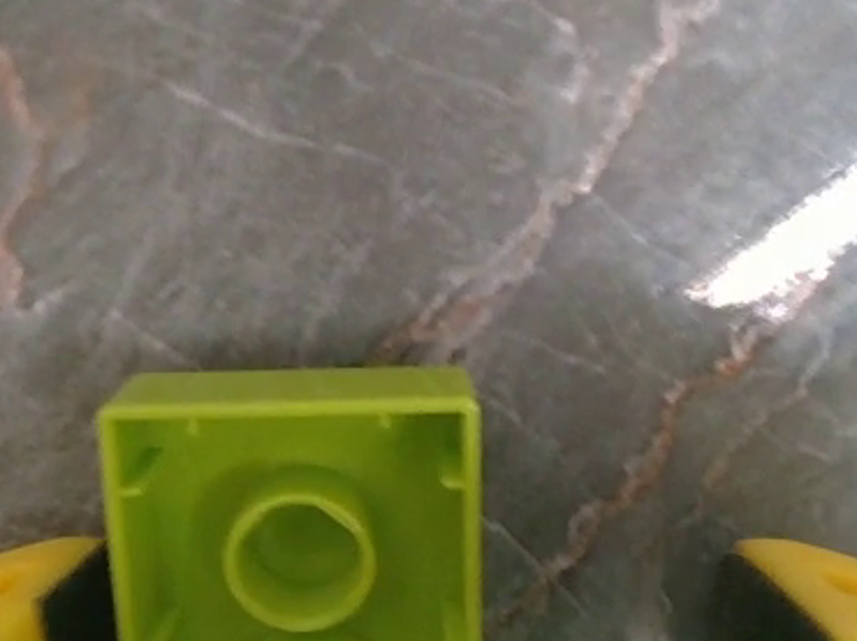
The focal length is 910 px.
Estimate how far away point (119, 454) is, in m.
0.077
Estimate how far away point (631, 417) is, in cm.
9.1
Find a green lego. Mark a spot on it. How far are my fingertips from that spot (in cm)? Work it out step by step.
Where the fingertips would meet: pixel (419, 582), depth ~ 9.4 cm
Green lego: pixel (293, 510), depth ~ 8.3 cm
Ahead = object depth - fingertip depth = 8.3 - 9.4 = -1.1 cm
Right of the fingertips ~ -1.2 cm
Down from the fingertips ~ -1.1 cm
Distance = sqrt(ahead**2 + right**2 + down**2) = sqrt((-1.1)**2 + (-1.2)**2 + (-1.1)**2) = 2.0 cm
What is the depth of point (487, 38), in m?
0.084
